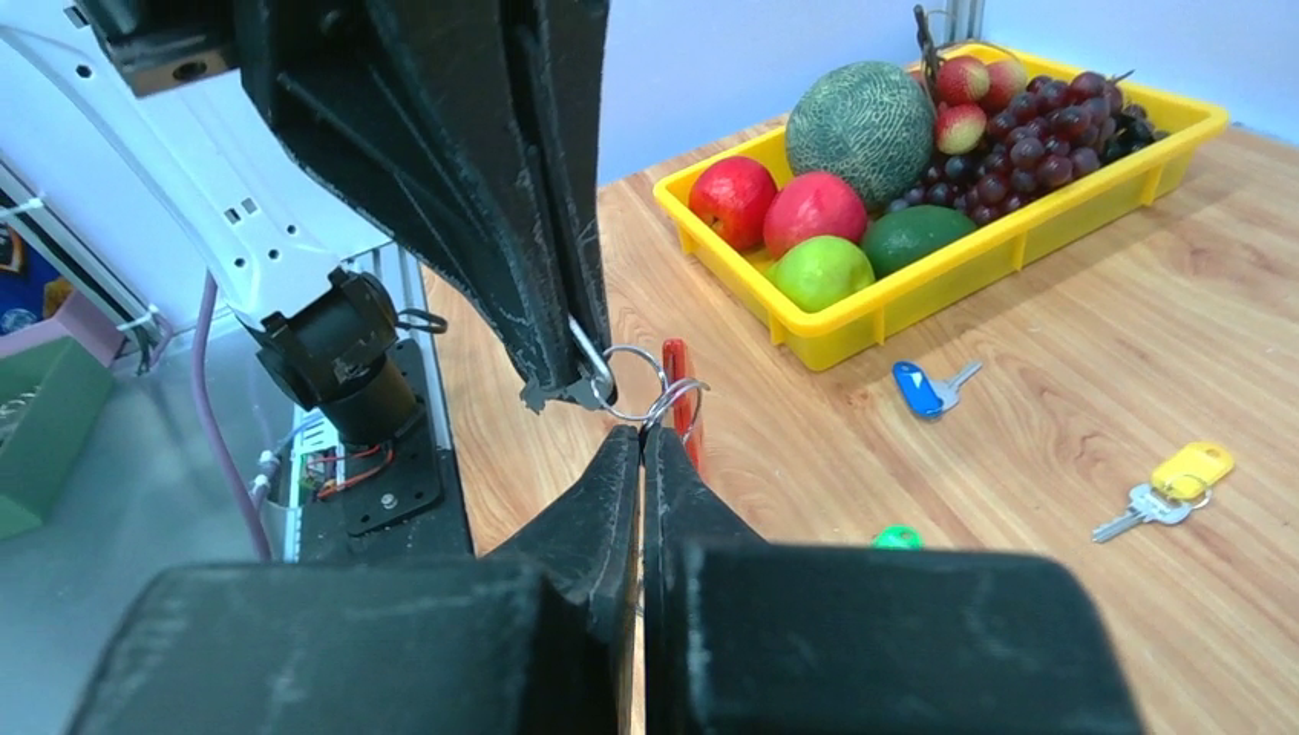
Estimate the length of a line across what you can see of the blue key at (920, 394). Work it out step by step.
Actual span: about 4.5 cm
Edges: (900, 362), (934, 417)
Span in pixels = sqrt((934 - 900)^2 + (417 - 362)^2) = 65 px
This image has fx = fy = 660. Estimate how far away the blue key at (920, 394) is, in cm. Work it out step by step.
Distance from the camera = focal length * actual span / span in pixels = 660 * 4.5 / 65 = 45.7 cm
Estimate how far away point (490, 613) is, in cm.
3.3
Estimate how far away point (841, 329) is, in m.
0.443
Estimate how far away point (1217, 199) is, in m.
0.502
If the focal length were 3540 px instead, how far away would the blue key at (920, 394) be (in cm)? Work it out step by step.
Distance from the camera = focal length * actual span / span in pixels = 3540 * 4.5 / 65 = 245.1 cm
